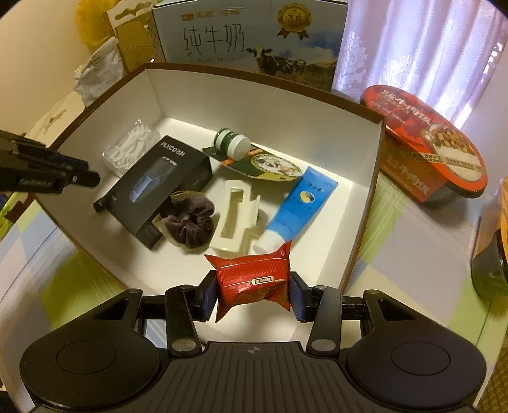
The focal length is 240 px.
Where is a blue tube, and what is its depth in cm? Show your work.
Position in the image: (298, 206)
Edges: (280, 206), (307, 225)
Apparent span = √((307 − 280)² + (225 − 206)²) = 33 px
Actual span ≈ 3.6 cm
Distance = focal length × actual span / apparent span = 240 × 3.6 / 33 = 26.2 cm
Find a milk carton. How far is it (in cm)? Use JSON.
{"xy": [250, 34], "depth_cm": 26.0}
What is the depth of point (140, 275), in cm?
24.6
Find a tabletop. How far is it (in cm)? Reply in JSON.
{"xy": [412, 254], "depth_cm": 24.7}
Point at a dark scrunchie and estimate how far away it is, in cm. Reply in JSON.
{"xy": [188, 222], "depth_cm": 24.7}
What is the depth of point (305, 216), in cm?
26.0
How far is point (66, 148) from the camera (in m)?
0.225
